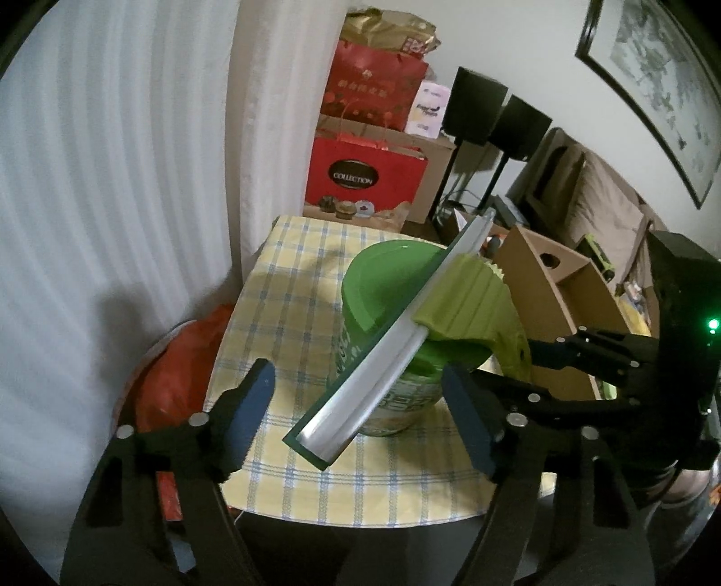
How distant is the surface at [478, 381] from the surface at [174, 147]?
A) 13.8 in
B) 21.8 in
A) 13.8 in

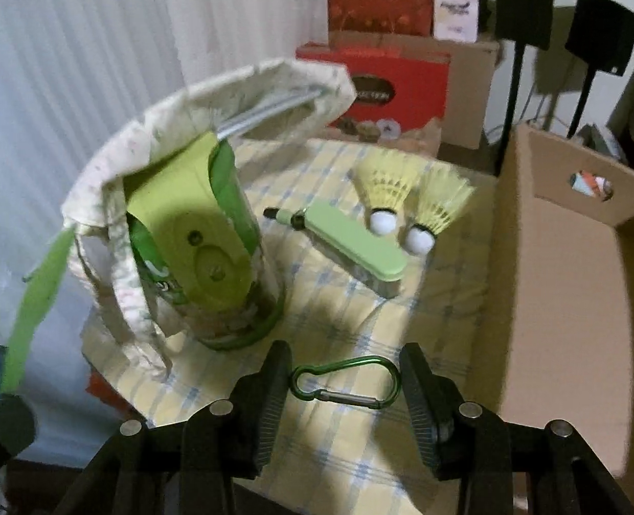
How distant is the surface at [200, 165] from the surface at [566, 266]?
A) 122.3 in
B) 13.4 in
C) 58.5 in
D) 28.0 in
B) 13.4 in

